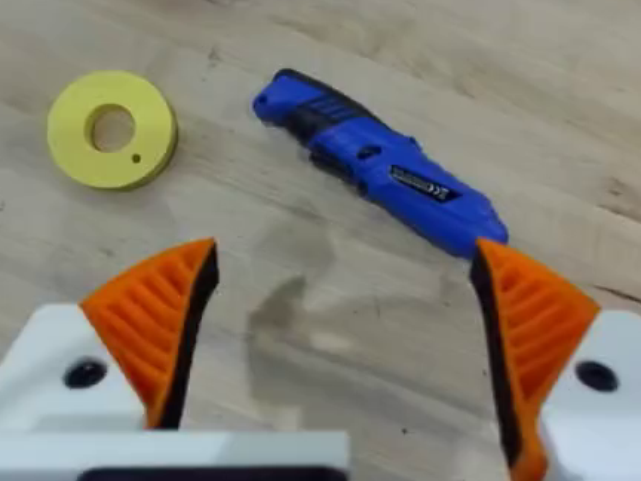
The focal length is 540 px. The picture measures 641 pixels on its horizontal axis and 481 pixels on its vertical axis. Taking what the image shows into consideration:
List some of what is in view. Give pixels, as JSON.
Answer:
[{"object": "screwdriver", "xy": [382, 178]}]

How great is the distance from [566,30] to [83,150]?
0.391m

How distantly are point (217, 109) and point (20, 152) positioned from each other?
15.0 centimetres

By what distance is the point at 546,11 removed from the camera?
1.435ft

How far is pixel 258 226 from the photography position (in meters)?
0.410

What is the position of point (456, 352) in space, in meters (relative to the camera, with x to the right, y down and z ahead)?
(0.101, 0.083, 0.406)

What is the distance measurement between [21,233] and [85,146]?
8.1 cm

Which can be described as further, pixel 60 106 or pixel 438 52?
pixel 438 52

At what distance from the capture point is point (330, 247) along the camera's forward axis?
41.1cm

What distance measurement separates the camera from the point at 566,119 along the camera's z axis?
0.429m

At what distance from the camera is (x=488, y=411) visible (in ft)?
1.322

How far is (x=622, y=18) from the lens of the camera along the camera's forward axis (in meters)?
0.440

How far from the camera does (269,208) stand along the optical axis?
41.1 centimetres

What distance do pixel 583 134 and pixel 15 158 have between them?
0.440 m

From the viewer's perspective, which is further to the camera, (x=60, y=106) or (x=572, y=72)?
(x=572, y=72)

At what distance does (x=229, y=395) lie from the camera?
0.397 meters

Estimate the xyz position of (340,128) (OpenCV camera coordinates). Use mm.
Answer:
(13, -75, 358)
